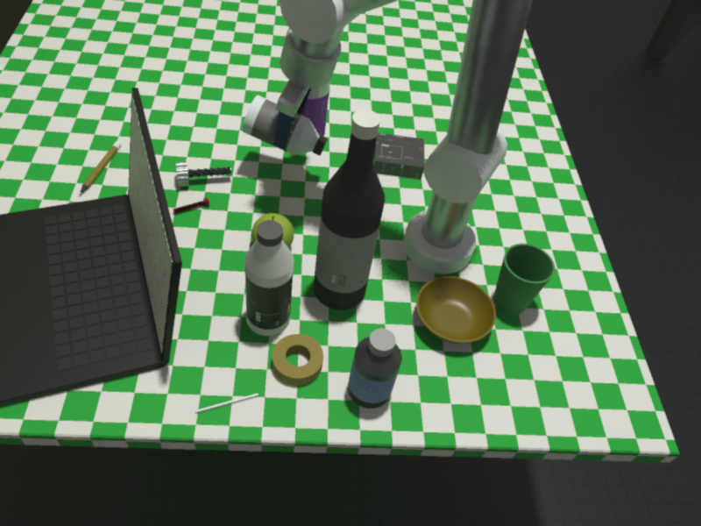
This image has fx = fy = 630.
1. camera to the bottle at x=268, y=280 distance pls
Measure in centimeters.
75.2 cm
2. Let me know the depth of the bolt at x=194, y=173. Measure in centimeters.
99.1 cm
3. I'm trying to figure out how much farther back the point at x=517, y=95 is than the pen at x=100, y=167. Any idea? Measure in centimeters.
27.1 cm
